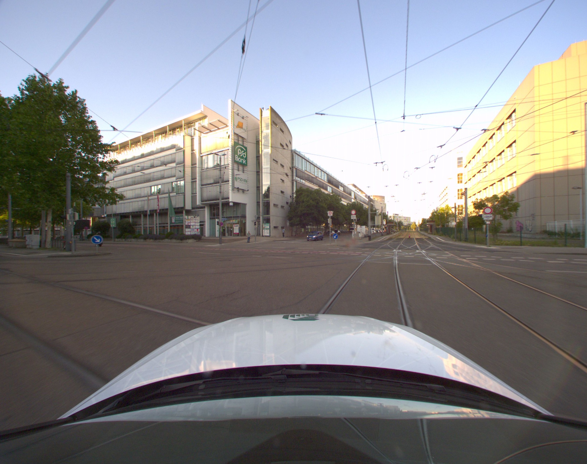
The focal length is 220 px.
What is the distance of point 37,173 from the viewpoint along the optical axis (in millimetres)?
19106

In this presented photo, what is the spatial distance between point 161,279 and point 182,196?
4494 cm

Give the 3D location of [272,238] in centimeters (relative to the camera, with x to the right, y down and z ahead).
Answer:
(-472, 150, 4121)

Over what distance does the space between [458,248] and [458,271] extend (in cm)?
1306

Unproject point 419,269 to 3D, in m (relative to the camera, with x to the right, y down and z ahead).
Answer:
(4.87, 1.54, 8.77)

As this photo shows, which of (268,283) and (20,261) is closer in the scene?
(268,283)

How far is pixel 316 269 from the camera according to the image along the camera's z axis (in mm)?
9526

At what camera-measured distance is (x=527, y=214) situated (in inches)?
1189

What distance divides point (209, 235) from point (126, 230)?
16222mm

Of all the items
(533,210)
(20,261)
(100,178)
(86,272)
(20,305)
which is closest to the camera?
(20,305)

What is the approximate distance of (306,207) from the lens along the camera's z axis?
1672 inches

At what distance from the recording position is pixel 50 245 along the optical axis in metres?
20.5

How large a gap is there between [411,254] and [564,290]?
9.05 meters

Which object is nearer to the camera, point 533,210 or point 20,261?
point 20,261

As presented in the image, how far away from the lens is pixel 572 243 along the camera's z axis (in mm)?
18534

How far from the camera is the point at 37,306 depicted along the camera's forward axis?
4.96 meters

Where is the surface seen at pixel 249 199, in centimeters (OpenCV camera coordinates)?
(-956, -616, 4393)

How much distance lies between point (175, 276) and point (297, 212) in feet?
120

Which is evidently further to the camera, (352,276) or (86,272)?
(86,272)

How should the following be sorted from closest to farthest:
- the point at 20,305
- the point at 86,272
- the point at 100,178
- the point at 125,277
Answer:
1. the point at 20,305
2. the point at 125,277
3. the point at 86,272
4. the point at 100,178

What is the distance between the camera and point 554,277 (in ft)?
23.0

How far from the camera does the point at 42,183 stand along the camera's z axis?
18136 mm

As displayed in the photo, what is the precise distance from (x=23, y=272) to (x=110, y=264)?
291cm
